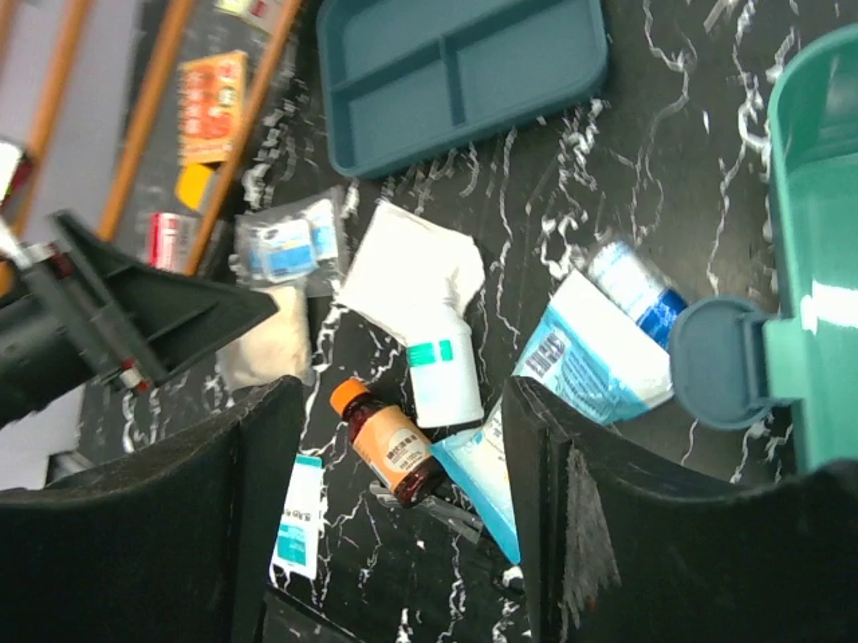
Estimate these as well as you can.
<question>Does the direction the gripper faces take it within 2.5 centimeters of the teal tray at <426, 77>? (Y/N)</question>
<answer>N</answer>
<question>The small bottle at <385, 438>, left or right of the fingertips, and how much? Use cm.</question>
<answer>left: 2.1 centimeters</answer>
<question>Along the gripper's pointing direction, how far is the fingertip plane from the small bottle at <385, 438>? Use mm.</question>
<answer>89 millimeters</answer>
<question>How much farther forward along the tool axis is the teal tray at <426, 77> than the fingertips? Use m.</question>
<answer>0.321 meters</answer>
